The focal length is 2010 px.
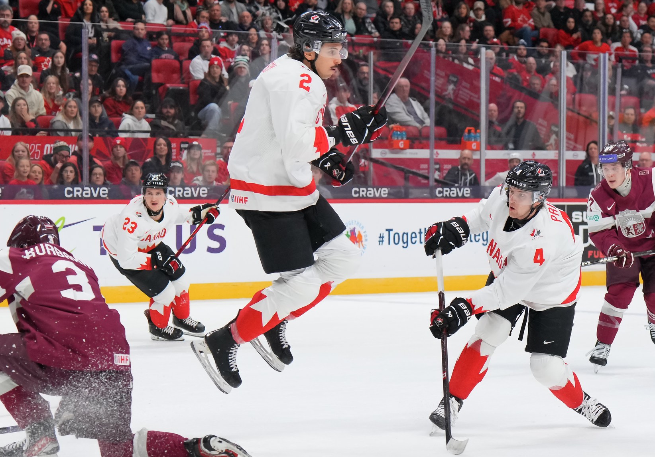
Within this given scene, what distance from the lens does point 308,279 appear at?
278 inches

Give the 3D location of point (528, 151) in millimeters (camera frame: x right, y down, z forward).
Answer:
(1847, -712, 18479)

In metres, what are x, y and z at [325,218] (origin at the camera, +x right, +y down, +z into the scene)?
(-0.01, -0.03, 7.27)

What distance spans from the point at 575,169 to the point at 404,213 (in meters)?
2.19

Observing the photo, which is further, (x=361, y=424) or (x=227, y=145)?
(x=227, y=145)

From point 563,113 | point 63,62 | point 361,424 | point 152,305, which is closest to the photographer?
point 361,424

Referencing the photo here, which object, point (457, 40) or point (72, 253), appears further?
point (457, 40)

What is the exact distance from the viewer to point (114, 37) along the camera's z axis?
51.3 ft

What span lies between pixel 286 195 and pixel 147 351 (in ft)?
14.1

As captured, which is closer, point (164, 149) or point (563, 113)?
point (164, 149)

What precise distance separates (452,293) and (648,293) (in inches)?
286

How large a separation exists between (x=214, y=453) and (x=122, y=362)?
47 centimetres

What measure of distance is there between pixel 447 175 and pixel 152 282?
6551 mm

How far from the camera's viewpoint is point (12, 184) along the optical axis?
15.0 metres

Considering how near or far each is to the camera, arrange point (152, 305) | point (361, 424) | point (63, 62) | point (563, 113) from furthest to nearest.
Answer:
point (563, 113), point (63, 62), point (152, 305), point (361, 424)

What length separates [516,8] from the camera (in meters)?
23.9

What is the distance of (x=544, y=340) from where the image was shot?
7013 mm

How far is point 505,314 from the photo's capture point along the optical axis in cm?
711

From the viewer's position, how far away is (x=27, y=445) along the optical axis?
566 cm

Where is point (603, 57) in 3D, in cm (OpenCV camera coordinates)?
(262, -162, 1909)

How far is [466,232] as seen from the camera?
280 inches

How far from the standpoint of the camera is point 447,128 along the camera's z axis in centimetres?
1794

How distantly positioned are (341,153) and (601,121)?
12.6 meters
